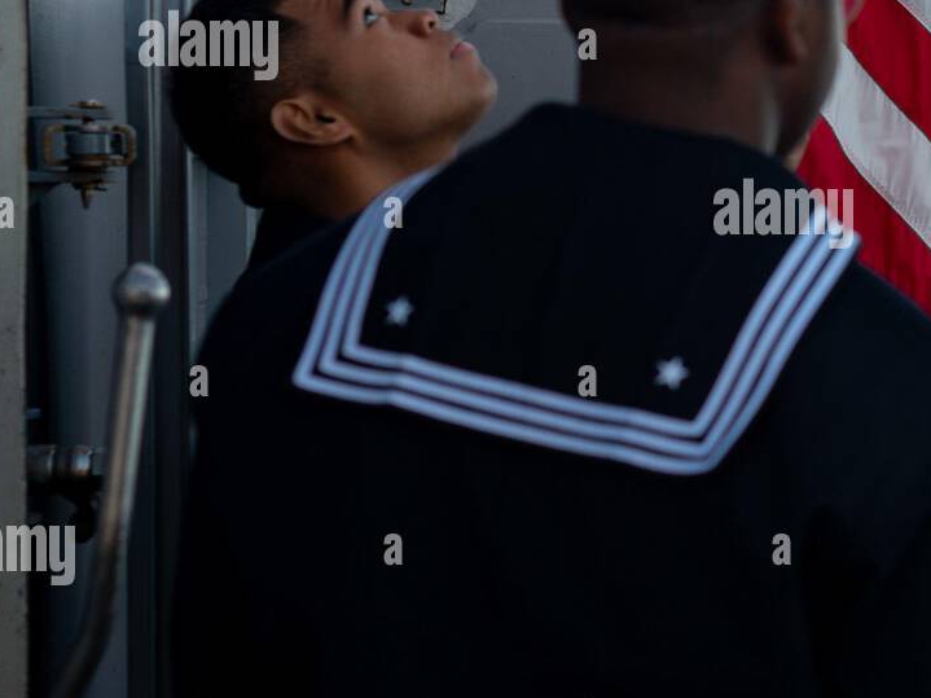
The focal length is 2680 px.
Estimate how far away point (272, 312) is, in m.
1.98
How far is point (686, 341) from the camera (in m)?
1.84
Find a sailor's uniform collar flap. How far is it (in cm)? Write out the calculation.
Location: (582, 422)
Opposite edges: (304, 347), (794, 347)
Size in the image = 794 - 304 = 490 px
Actual size ≈ 33.9 cm
Depth = focal length * actual size / size in the image = 2680 * 33.9 / 490 = 185.4 cm
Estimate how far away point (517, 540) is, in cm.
186.3
